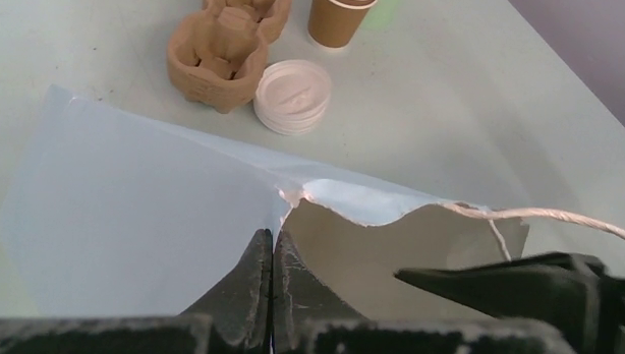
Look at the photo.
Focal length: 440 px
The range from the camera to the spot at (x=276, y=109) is 20.8 in.
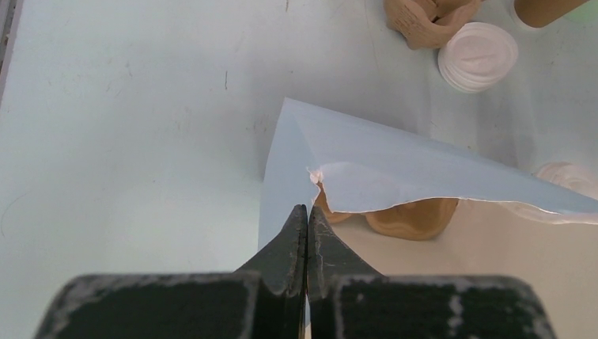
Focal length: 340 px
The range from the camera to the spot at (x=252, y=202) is 16.0 in.
